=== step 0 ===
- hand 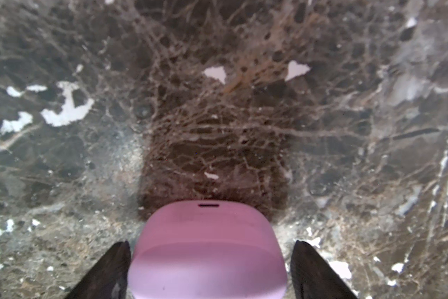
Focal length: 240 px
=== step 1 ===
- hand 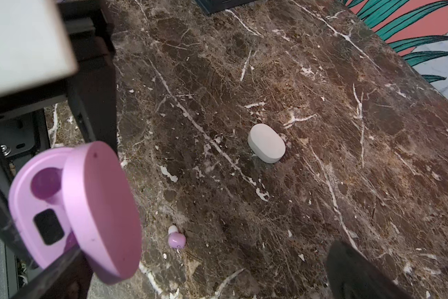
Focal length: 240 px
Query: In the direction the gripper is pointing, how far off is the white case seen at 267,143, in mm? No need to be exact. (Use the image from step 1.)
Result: 236 mm
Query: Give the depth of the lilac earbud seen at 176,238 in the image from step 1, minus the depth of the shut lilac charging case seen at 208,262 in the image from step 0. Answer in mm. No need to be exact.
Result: 203 mm
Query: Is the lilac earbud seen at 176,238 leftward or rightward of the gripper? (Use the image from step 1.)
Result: Left
